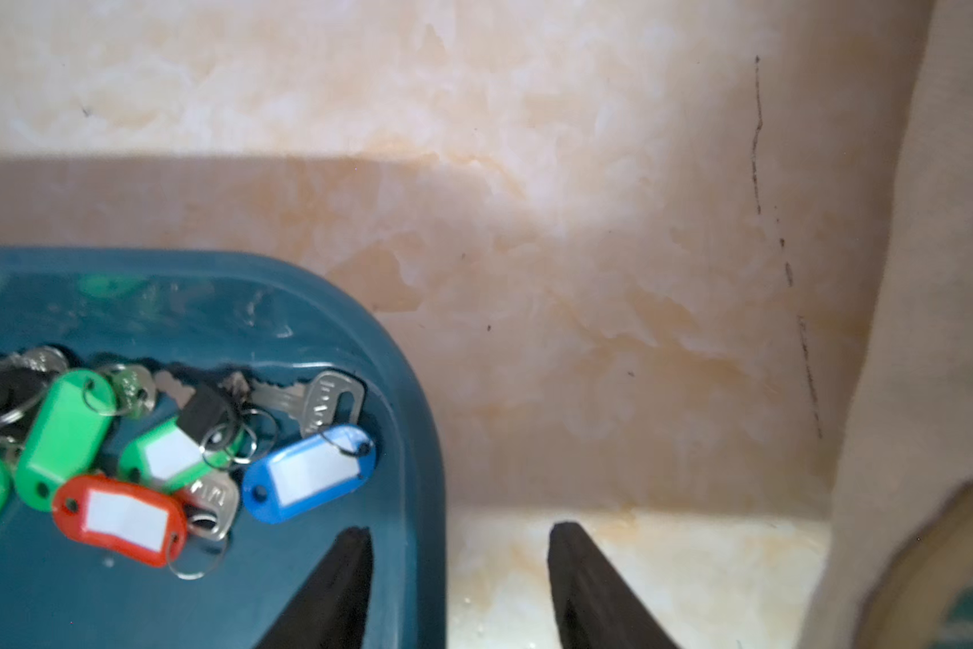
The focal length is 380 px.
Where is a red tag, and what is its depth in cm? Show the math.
Pixel: (123, 517)
Opposite edges: (55, 495), (186, 539)
Size in the image = sqrt((186 - 55)^2 + (539 - 495)^2) = 138 px
Physical size ≈ 4.8 cm
Distance = focal length * physical size / size in the image = 380 * 4.8 / 138 = 13.2 cm
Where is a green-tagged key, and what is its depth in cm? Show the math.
Pixel: (73, 420)
Opposite edges: (33, 426), (95, 455)
Size in the image = sqrt((95 - 33)^2 + (455 - 426)^2) = 68 px
Physical size ≈ 2.3 cm
Distance = focal length * physical size / size in the image = 380 * 2.3 / 68 = 12.9 cm
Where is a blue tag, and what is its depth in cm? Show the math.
Pixel: (317, 469)
Opposite edges: (243, 502), (374, 444)
Size in the image = sqrt((374 - 243)^2 + (502 - 444)^2) = 143 px
Physical size ≈ 5.0 cm
Distance = focal length * physical size / size in the image = 380 * 5.0 / 143 = 13.3 cm
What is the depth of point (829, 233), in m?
0.15
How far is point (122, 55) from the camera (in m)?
0.17
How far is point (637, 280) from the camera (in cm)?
14.8
